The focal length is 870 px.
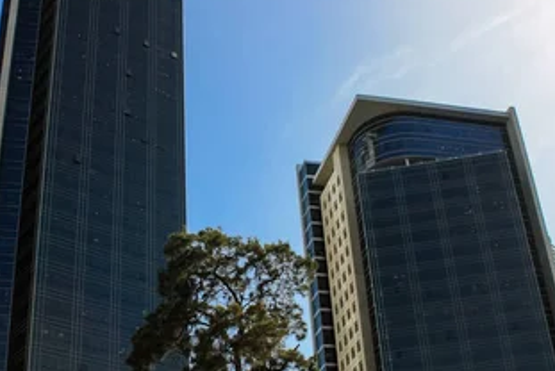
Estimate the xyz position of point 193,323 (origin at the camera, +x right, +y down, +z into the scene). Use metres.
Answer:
(-2.59, 4.29, 26.50)

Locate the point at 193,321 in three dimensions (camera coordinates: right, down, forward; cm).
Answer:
(-259, 423, 2649)

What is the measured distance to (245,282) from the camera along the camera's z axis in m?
27.2

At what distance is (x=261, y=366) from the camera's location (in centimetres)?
2526

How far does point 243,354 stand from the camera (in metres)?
25.0

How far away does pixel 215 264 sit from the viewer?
26976 mm

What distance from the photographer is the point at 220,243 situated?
27231mm

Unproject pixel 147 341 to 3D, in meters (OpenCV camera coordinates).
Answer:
(-4.00, 4.81, 26.25)

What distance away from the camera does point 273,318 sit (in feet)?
84.9

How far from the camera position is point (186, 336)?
26447mm

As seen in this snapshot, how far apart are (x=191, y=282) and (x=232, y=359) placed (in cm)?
290

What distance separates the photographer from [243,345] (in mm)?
24969

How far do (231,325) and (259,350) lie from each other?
1164mm

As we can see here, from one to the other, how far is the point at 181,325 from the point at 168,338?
0.54 metres

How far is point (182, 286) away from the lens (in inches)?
1051

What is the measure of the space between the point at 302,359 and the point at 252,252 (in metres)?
3.79
